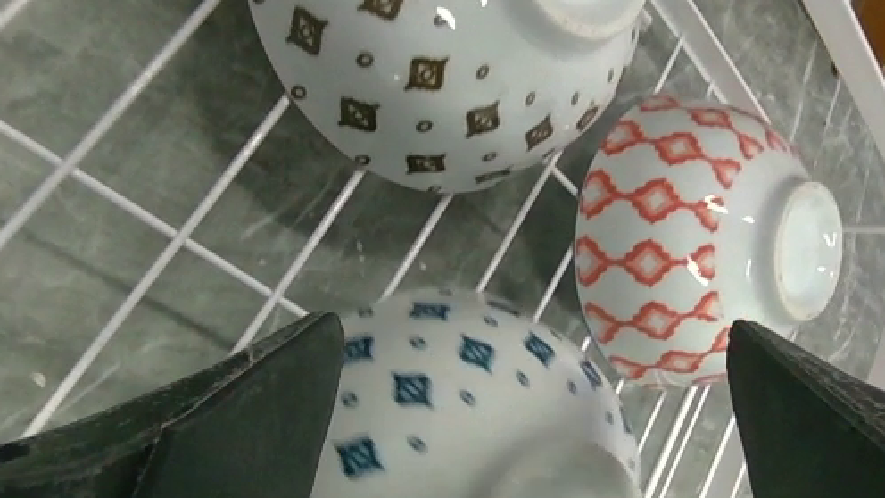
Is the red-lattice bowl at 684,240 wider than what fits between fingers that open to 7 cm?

yep

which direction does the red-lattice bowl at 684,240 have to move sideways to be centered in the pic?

left

